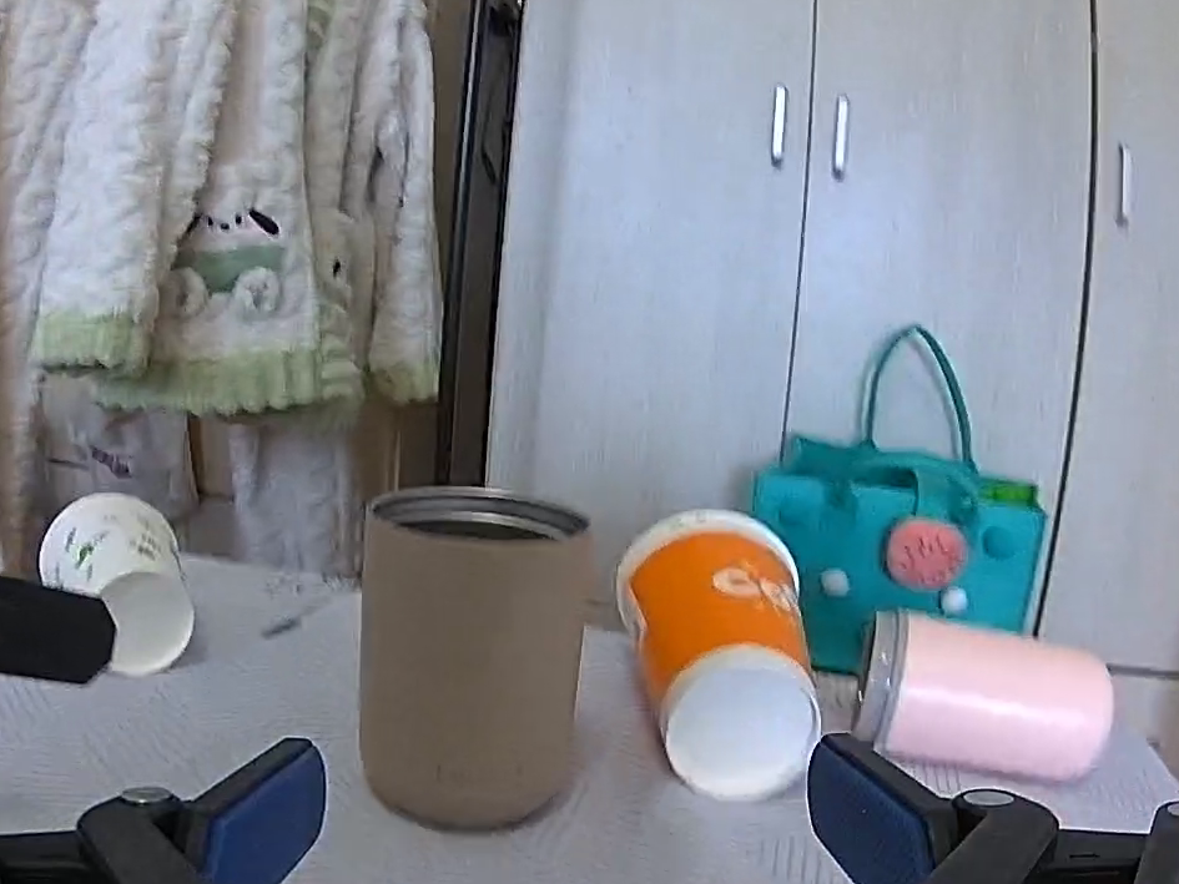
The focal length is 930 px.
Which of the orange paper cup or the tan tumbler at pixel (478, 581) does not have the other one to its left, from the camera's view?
The tan tumbler.
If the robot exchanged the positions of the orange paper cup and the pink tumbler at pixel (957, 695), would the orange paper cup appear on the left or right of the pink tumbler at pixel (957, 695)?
Right.
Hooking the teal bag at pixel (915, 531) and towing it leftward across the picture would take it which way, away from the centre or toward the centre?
Toward the centre.
